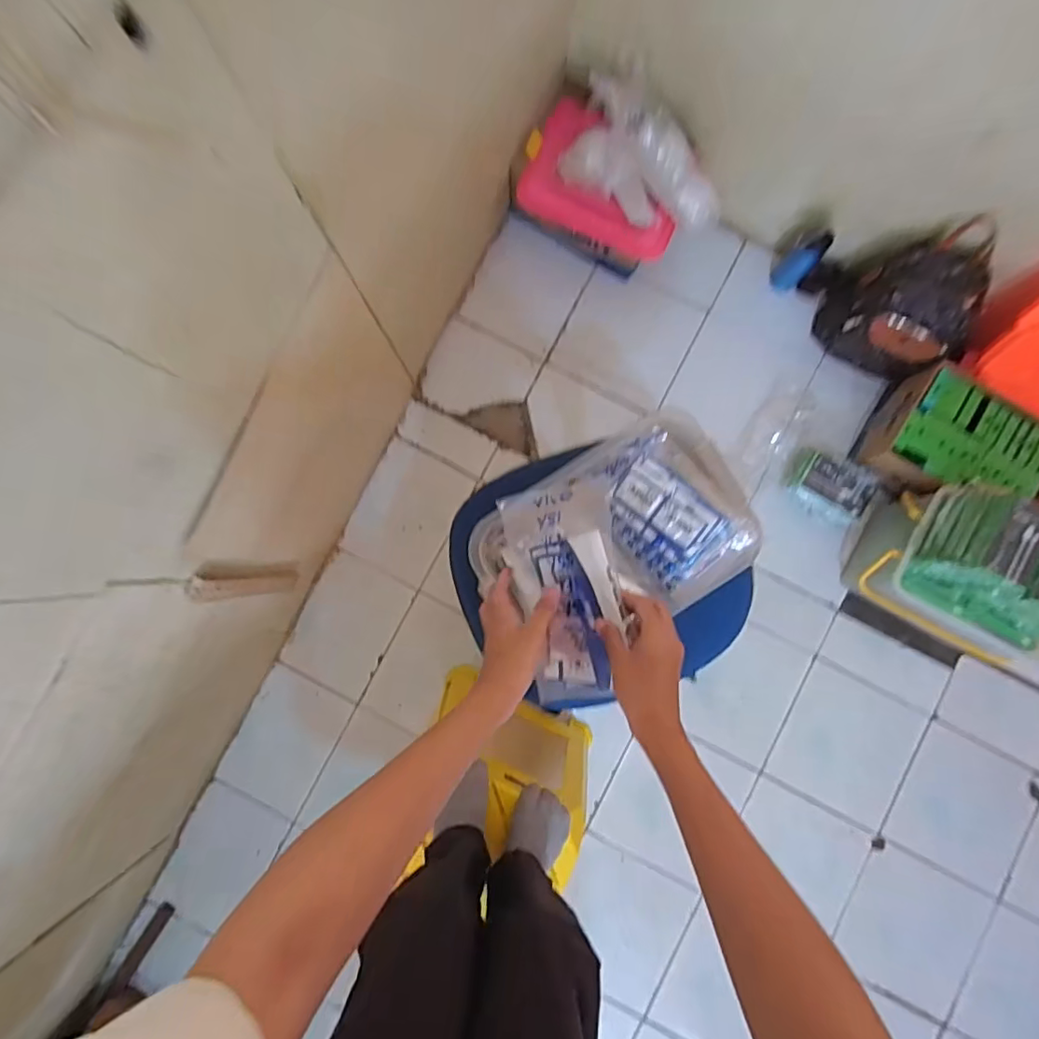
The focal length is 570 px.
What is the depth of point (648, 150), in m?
1.103
